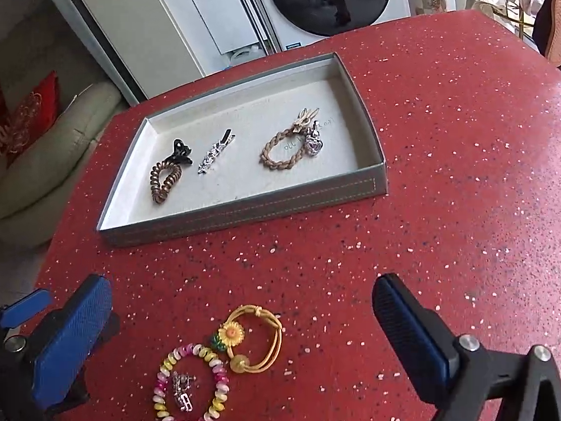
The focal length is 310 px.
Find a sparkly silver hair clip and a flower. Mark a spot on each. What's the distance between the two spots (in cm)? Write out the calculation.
Sparkly silver hair clip: at (228, 139), depth ≈ 36.6 cm
Flower: at (230, 332), depth ≈ 20.9 cm
Difference in the image plane ≈ 16.4 cm
Depth difference = 36.6 - 20.9 = 15.7 cm
Straight-line distance = sqrt(difference in the image plane^2 + depth difference^2) = sqrt(16.4^2 + 15.7^2) = 22.7 cm
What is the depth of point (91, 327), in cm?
8.6
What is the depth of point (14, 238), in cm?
120.8
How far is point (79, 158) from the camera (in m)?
0.961
